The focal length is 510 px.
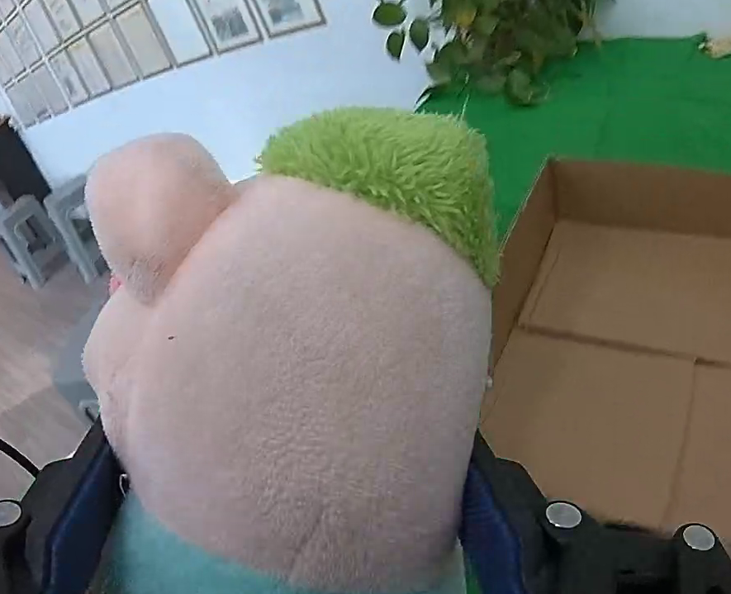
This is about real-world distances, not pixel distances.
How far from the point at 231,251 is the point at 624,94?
108.7cm

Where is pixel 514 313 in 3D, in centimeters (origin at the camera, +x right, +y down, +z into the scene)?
(16.6, 1.9, 55.0)

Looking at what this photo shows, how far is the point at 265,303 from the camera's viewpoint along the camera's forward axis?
0.279 feet

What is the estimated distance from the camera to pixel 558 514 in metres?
0.08

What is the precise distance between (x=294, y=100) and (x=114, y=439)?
2118 mm

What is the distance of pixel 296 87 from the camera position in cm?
196.4

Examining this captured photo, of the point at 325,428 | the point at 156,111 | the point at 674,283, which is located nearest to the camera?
the point at 325,428

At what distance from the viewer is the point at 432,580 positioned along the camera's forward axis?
0.292 ft

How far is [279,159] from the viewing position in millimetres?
103

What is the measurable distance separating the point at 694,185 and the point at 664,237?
80mm

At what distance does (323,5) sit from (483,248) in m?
1.85

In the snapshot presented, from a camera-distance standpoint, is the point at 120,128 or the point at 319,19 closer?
the point at 319,19

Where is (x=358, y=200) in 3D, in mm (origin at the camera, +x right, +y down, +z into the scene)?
(-1, -18, 97)

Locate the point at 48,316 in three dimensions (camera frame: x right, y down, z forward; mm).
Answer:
(-2017, 143, 2805)

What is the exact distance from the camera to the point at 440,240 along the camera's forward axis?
0.321 feet

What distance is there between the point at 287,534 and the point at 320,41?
6.419 feet

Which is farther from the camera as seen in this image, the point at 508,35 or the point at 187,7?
the point at 187,7

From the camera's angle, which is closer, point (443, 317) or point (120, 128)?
point (443, 317)

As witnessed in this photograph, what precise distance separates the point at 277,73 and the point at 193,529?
2140 mm

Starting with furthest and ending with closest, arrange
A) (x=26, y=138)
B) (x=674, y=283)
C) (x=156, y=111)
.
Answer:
(x=26, y=138) → (x=156, y=111) → (x=674, y=283)

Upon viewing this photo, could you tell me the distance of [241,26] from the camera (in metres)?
1.87

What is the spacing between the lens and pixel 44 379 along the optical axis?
90.54 inches

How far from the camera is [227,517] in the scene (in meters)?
0.08
